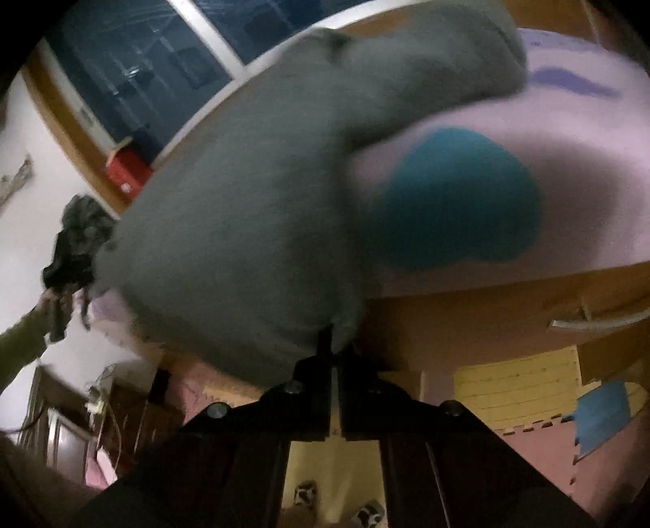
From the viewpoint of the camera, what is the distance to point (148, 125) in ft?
1.91

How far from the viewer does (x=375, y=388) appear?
8.5 centimetres

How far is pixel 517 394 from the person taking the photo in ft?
1.71

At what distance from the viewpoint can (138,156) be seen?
67.5 centimetres

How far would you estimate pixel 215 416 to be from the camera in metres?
0.06

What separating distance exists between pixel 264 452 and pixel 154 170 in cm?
104.8

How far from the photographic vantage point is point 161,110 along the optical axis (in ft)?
1.77

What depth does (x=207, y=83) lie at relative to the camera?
466 mm

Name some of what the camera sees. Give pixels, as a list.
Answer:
- drawer handle (597,323)

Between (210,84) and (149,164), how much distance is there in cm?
46.0

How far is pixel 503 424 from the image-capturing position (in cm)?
48.6

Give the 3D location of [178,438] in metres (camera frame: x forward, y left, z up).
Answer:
(0.052, 0.045, -0.049)

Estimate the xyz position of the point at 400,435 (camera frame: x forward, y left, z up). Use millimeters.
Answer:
(61, -21, -49)

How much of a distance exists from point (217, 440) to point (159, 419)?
150.5 centimetres
